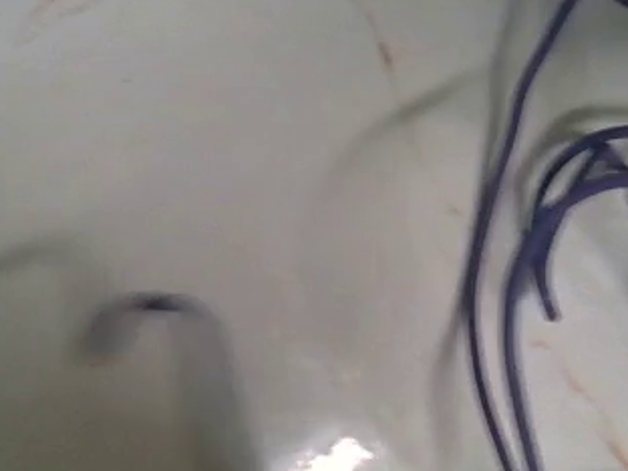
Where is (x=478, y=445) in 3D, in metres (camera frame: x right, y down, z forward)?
(0.023, 0.030, 0.115)

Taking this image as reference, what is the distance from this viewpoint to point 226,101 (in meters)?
0.098

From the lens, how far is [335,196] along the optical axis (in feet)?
0.343

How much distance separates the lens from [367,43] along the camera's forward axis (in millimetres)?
108

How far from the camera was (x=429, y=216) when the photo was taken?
11.2 centimetres

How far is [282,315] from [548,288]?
0.044m

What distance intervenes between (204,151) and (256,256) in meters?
0.014

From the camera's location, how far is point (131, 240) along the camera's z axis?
0.091m

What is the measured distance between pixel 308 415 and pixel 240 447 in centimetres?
1.0

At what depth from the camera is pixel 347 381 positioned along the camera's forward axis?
10.5cm

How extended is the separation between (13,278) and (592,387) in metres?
0.089

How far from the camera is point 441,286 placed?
4.42 inches

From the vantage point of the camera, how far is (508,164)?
4.66 inches

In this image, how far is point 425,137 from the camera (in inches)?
4.40

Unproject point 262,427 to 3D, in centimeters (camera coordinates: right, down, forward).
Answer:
(-0.7, 2.4, 9.9)

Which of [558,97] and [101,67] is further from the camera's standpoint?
[558,97]

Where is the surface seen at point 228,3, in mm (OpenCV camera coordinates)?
(-11, -28, 98)

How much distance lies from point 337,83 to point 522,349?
0.048 m

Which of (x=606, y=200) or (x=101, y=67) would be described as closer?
(x=101, y=67)

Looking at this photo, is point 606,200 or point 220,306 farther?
point 606,200
